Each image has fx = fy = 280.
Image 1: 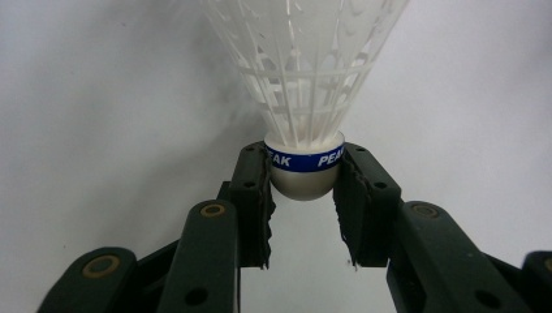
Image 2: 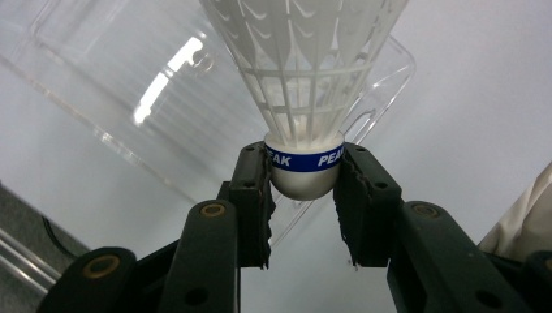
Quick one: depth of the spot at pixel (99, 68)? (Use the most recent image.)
That's 9.2 inches.
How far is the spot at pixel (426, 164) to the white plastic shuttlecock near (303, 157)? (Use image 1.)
Around 3.7 inches, point to point.
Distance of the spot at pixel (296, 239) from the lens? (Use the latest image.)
The camera is 10.3 inches from the spot at pixel (296, 239).
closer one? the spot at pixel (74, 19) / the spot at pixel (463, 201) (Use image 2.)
Closer: the spot at pixel (74, 19)
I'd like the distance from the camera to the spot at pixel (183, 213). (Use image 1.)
Maybe 4.6 inches.
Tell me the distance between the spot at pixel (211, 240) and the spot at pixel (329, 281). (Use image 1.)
roughly 4.1 inches
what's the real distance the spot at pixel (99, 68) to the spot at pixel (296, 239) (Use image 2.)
Close to 8.9 inches.
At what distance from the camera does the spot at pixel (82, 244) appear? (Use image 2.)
Roughly 9.9 inches from the viewpoint.
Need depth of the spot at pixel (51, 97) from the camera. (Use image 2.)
The depth is 9.2 inches.
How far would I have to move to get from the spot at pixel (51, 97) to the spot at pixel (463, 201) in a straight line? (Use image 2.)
About 15.0 inches, straight-line.
